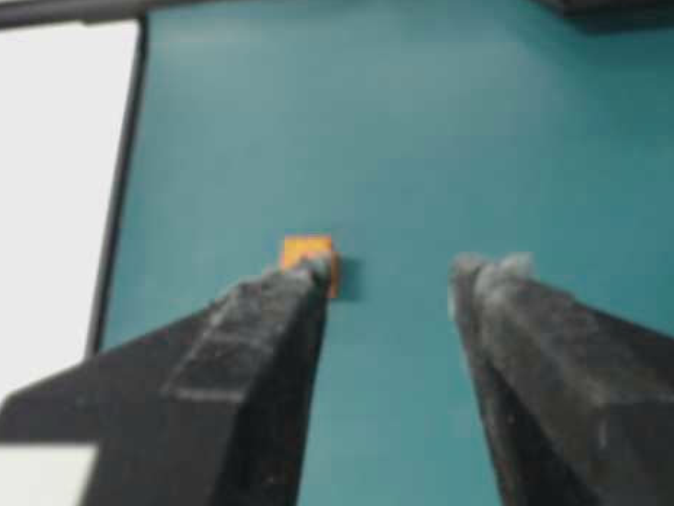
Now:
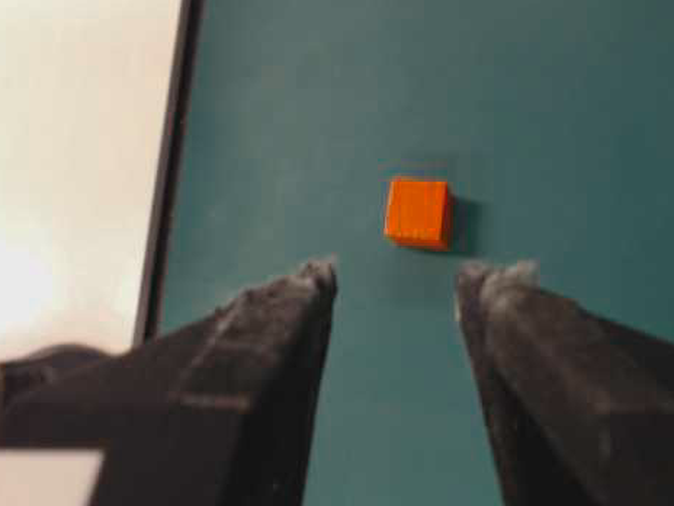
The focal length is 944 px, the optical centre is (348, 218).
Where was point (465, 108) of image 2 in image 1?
[345, 187]
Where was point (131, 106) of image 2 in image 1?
[78, 207]
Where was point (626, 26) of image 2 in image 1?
[464, 119]
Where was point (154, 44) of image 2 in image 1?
[99, 158]
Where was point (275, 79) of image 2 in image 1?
[195, 177]
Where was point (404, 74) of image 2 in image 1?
[297, 166]
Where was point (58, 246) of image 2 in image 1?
[13, 322]
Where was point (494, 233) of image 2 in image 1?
[371, 279]
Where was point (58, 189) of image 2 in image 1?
[15, 276]
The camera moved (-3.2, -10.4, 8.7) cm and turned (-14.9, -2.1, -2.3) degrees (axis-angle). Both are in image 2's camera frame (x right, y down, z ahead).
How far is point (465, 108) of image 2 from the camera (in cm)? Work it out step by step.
Match in image 1: (345, 187)
Lens distortion: small
Corrected for the turn = (345, 187) rotated by (14.9, 2.1, 2.3) degrees = (387, -66)
Disparity in y = -66 - 108 = -174 px
Pixels from centre = -66 - 218 = -284 px
Depth = (focal length * move down - pixels from centre * move ahead) / disparity = (944 * (-10.4) - (-284) * 8.7) / (-174) = (-9817.6 - (-2470.8)) / (-174) = -7346.8 / (-174) = 42.2 cm
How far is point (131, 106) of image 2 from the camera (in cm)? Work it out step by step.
Match in image 1: (78, 207)
Lens distortion: small
Corrected for the turn = (78, 207) rotated by (14.9, 2.1, 2.3) degrees = (111, -54)
Disparity in y = -54 - 106 = -160 px
Pixels from centre = -54 - 218 = -272 px
Depth = (focal length * move down - pixels from centre * move ahead) / disparity = (944 * (-10.4) - (-272) * 8.7) / (-160) = (-9817.6 - (-2366.4)) / (-160) = -7451.2 / (-160) = 46.6 cm
